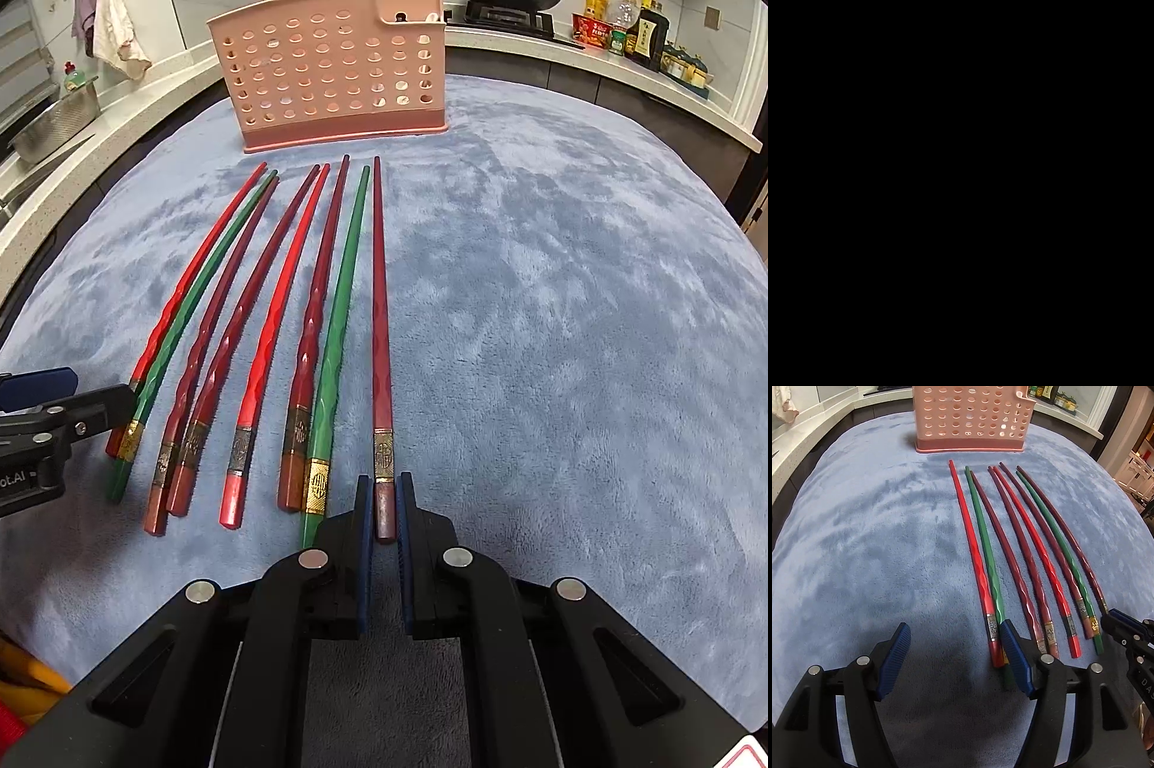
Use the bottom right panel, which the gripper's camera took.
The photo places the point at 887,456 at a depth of 21 centimetres.
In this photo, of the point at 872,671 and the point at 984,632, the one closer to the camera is the point at 872,671.
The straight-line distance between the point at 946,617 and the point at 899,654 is 4 centimetres.
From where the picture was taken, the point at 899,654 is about 9 centimetres away.
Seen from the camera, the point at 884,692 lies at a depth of 6 centimetres.
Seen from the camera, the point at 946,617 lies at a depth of 13 centimetres.
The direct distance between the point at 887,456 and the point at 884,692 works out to 29 centimetres.
